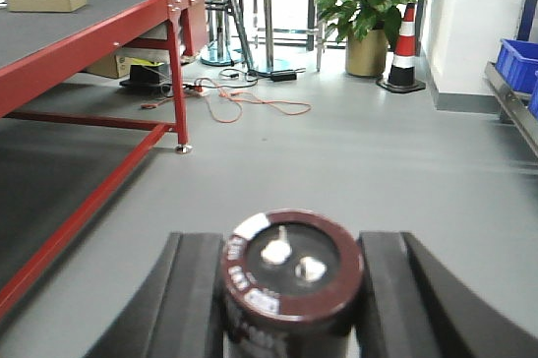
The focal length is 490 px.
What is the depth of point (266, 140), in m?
2.46
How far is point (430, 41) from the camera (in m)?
3.08
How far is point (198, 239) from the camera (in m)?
0.11
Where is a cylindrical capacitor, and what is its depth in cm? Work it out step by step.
Position in the image: (291, 262)
Opposite edges: (225, 298), (355, 298)
Span in the image = 355 - 225 = 130 px
Physical span ≈ 2.4 cm
Depth = focal length * physical span / span in the image = 490 * 2.4 / 130 = 9.0 cm
